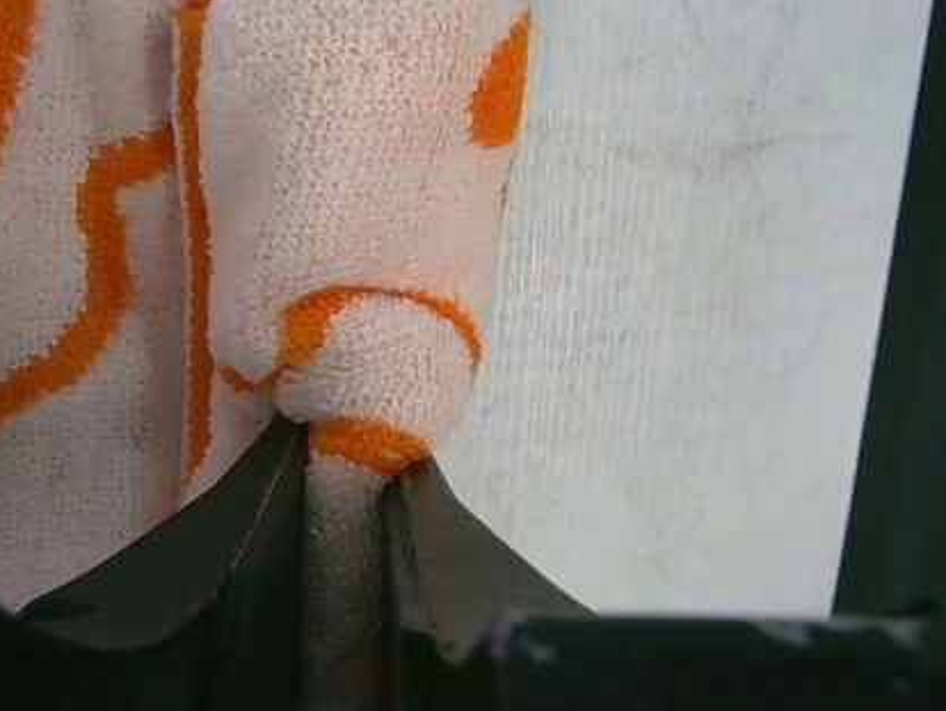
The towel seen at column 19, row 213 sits 0.062 m from the gripper's fingertips.
